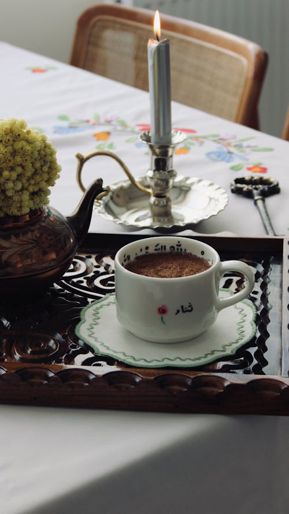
Of the two, the lit candle and the white coffee cup, which one is farther back?
=> the lit candle
From where this photo was taken, how far away is the silver candle tray at column 181, row 196? Measure in inches. Spell it out.
=> forty-two inches
real length of the silver candle tray at column 181, row 196? Measure in inches. Spell it out.
=> five inches
How long is the lit candle please? Measure in inches. Spell it out.
=> five inches
